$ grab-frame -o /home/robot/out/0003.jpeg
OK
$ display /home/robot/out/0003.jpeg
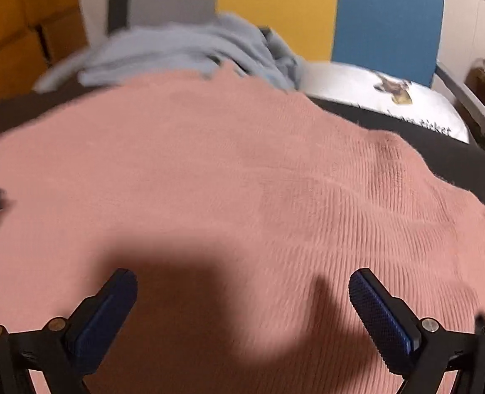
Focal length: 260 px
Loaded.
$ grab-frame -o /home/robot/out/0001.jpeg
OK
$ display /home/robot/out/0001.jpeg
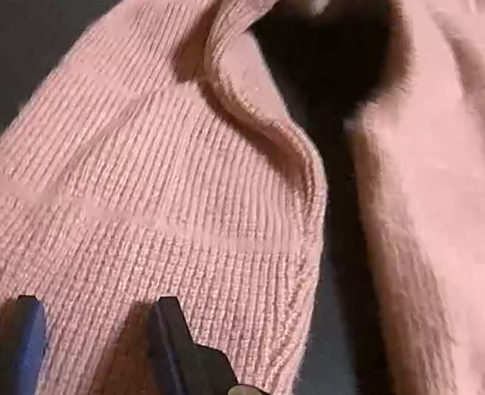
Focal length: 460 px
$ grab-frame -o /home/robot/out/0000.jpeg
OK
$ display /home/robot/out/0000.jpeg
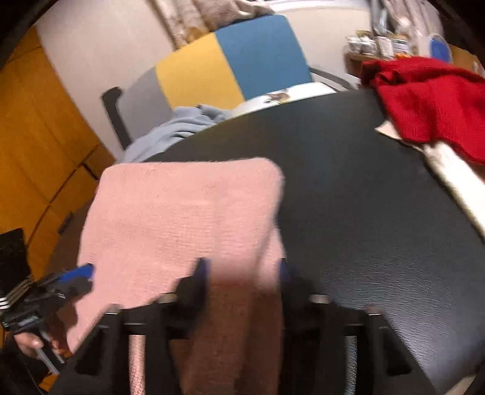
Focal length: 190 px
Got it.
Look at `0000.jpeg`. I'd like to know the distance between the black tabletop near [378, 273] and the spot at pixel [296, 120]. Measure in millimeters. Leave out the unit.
276
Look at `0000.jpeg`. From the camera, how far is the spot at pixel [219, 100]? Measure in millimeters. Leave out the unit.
833
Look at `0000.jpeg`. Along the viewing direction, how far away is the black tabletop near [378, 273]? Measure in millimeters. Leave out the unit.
104
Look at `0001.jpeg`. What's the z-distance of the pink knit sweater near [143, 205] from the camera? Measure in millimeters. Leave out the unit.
146
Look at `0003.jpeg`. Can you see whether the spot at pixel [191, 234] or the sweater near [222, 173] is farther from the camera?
sweater near [222, 173]
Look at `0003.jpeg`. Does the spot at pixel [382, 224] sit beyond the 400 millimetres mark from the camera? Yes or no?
no
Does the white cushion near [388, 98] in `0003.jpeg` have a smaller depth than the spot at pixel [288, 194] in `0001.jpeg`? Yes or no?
no
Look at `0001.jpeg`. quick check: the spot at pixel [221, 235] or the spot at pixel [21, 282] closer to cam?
spot at pixel [21, 282]
